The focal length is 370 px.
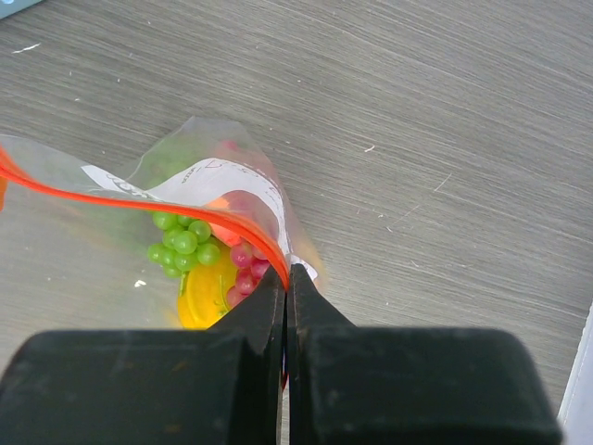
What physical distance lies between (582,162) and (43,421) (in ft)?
1.82

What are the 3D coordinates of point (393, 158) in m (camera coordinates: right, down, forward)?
(0.110, -0.074, 0.394)

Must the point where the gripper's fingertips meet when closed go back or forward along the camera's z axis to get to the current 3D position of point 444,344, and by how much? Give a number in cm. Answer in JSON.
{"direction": "back", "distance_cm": 11.5}

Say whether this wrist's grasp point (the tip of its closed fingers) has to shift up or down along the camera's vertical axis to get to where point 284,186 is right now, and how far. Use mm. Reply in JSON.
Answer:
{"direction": "up", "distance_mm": 59}

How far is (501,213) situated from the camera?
419mm

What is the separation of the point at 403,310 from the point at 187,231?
250 millimetres

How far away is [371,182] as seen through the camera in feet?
1.28

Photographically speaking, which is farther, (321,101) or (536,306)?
(536,306)

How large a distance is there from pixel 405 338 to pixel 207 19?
0.40m

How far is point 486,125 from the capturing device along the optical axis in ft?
1.35

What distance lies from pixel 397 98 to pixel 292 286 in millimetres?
338

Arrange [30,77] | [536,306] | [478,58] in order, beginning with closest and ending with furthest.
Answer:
[30,77], [478,58], [536,306]

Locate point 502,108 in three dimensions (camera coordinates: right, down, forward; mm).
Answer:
(242, -135, 413)

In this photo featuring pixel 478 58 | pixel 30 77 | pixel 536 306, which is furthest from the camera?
pixel 536 306

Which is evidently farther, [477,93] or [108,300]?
[477,93]

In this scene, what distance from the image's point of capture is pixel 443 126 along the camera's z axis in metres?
0.40

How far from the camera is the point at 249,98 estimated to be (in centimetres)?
36.7

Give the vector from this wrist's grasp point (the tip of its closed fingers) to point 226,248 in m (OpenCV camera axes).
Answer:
(-0.053, 0.001, 0.162)

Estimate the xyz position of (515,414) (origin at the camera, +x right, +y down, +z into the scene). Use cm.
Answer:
(1.9, 1.6, 3.0)

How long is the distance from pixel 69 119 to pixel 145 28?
4.47 inches

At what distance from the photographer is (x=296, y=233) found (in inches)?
15.00

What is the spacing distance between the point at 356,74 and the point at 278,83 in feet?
0.28

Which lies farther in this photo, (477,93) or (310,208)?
(477,93)

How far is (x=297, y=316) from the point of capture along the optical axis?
0.09m

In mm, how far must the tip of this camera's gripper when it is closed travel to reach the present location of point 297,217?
233

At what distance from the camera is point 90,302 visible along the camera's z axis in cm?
35.1

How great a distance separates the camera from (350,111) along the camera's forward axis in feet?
1.26
